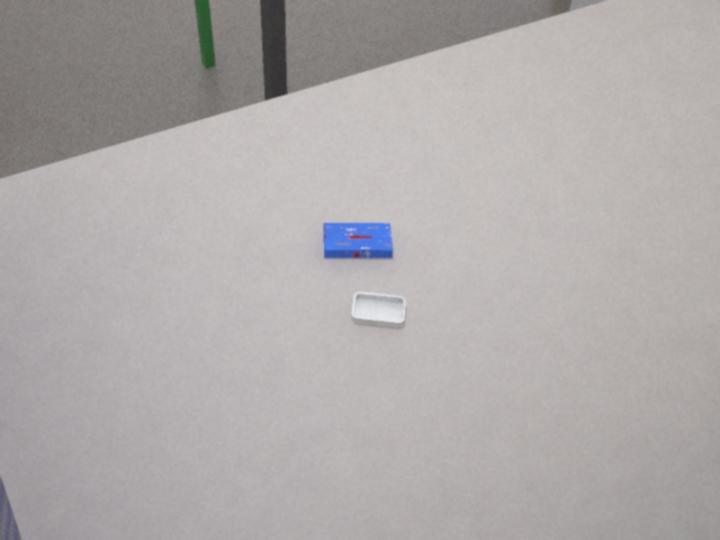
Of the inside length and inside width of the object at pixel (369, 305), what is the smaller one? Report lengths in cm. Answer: About 4.4 cm.
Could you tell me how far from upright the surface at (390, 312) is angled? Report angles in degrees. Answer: About 90 deg.
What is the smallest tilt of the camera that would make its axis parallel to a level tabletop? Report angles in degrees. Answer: About 46 deg.
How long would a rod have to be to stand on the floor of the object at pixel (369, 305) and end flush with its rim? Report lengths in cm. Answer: About 1.0 cm.
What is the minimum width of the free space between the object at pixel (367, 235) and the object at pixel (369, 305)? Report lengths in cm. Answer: About 8.0 cm.
